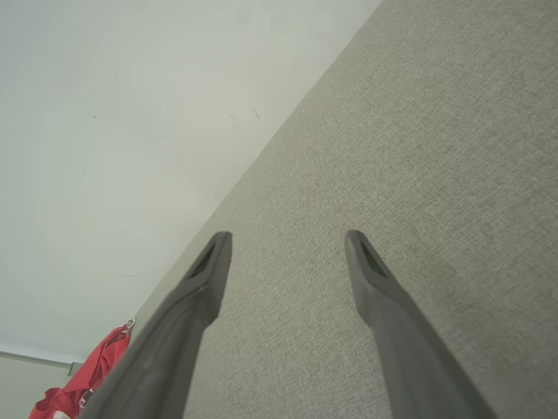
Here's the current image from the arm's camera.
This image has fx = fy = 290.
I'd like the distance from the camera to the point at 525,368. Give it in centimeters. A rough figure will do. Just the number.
10
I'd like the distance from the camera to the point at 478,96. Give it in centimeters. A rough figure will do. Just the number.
16
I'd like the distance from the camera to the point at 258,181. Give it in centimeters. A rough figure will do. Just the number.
37
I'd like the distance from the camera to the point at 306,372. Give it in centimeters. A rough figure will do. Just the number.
18
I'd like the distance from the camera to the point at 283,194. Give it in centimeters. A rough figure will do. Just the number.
29
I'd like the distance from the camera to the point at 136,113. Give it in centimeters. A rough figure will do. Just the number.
54
